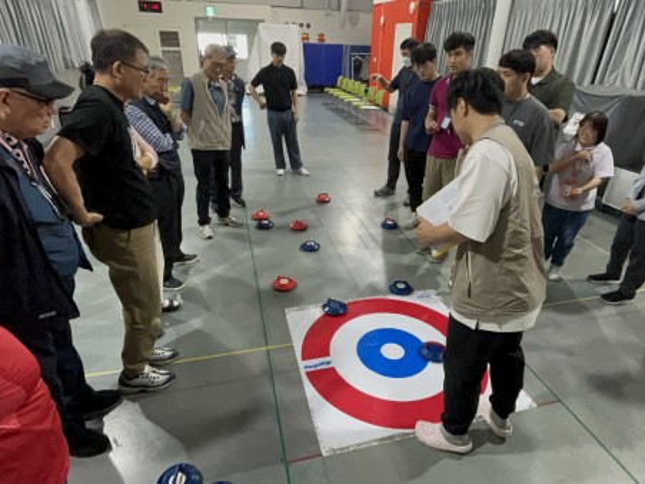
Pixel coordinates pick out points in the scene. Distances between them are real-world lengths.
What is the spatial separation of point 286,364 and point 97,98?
1.74 m

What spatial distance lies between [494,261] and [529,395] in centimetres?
128

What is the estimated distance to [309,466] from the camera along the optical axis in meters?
1.96

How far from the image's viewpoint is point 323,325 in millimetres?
2927

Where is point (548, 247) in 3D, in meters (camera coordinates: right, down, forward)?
(1.96, 0.04, 3.52)

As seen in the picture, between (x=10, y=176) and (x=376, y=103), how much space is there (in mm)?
12006

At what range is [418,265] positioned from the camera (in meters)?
3.77

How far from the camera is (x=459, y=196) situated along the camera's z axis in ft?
4.66

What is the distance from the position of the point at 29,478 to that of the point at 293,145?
18.1 feet

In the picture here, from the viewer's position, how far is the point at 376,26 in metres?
12.6

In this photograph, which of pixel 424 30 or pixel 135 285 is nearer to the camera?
pixel 135 285

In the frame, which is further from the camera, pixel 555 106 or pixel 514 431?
pixel 555 106

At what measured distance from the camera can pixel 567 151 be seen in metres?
3.19

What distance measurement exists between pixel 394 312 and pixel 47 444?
2.36 metres

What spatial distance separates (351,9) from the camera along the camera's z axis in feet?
53.0

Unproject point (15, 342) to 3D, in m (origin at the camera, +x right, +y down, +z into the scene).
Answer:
(-0.67, 0.22, 0.93)

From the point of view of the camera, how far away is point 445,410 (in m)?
1.92

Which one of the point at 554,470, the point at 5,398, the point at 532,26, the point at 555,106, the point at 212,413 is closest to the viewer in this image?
the point at 5,398

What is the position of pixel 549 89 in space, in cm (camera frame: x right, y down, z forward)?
(188, -126, 335)

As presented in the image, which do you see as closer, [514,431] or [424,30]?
[514,431]

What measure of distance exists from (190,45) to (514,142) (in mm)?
17013

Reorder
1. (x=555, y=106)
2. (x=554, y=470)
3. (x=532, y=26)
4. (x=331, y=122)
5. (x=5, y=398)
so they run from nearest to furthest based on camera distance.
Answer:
(x=5, y=398)
(x=554, y=470)
(x=555, y=106)
(x=532, y=26)
(x=331, y=122)

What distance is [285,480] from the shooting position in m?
1.89
